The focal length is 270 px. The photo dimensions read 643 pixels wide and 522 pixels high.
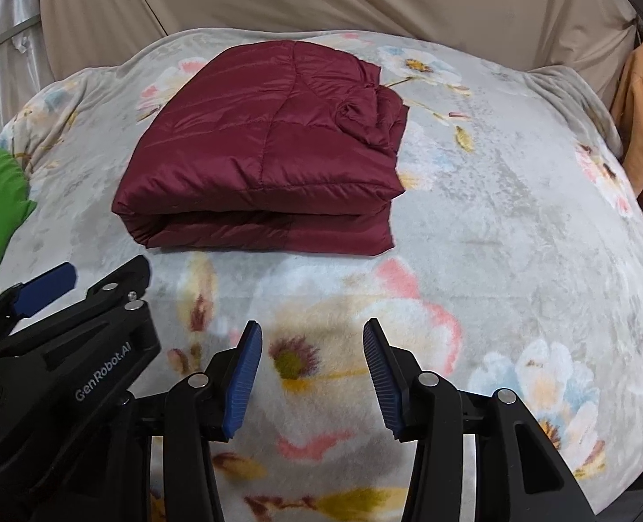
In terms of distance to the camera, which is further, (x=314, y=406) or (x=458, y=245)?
(x=458, y=245)

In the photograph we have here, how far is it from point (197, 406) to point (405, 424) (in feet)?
0.199

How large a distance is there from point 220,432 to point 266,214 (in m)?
0.169

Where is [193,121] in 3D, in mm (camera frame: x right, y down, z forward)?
(-107, -118, 190)

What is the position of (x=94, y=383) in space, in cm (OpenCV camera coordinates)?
(-6.2, 3.4, 5.0)

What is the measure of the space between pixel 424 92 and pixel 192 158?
412 mm

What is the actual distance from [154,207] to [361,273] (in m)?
0.172

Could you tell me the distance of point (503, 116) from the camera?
370 mm

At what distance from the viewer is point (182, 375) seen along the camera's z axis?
0.171 meters

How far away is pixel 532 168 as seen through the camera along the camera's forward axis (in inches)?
12.17

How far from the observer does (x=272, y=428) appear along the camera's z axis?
0.513 ft

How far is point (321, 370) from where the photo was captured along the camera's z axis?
7.09 inches

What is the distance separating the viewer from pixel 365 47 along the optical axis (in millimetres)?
434

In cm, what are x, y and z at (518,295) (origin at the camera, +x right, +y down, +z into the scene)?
(18.6, 3.2, 20.8)

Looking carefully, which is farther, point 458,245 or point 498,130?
point 498,130

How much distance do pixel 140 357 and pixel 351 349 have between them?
0.146m

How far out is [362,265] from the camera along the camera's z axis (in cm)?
22.6

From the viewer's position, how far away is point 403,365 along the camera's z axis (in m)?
0.089

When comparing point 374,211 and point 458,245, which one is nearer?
point 374,211

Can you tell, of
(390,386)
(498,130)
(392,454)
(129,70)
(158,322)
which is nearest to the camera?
(390,386)

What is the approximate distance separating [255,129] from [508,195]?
0.980 feet

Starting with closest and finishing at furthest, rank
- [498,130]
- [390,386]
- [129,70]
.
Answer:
[390,386]
[498,130]
[129,70]

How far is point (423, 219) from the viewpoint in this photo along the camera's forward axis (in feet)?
0.833
